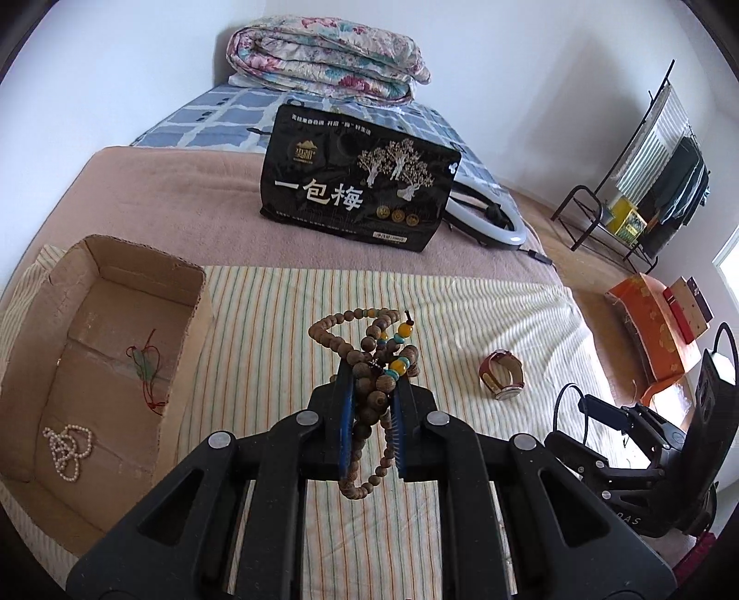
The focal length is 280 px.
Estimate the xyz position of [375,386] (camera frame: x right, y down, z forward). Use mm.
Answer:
(2, 35, 101)

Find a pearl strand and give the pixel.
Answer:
[67,444]

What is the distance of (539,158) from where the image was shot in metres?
1.555

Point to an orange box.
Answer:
(656, 333)

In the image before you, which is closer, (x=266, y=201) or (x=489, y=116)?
(x=266, y=201)

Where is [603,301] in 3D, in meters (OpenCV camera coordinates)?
(1.409, 0.060, 1.298)

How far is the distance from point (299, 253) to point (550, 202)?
2241 millimetres

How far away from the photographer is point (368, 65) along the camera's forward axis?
772 millimetres

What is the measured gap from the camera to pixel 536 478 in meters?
0.046

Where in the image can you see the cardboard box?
(27,392)

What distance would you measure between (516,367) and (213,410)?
0.325 metres

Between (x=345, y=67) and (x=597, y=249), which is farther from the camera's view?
(x=597, y=249)

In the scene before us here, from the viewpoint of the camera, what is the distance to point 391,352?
0.118 meters

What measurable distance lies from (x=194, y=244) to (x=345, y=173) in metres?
0.202

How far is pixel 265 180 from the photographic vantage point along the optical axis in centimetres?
31.0

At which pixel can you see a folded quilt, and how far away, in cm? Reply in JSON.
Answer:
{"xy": [323, 64], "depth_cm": 76.3}

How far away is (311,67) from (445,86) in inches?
32.68

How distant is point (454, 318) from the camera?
1.107ft

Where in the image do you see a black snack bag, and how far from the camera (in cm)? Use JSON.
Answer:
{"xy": [356, 193], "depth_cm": 34.0}

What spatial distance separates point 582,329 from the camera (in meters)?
0.420

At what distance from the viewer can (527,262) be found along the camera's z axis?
49.6cm

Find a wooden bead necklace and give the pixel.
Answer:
(376,355)
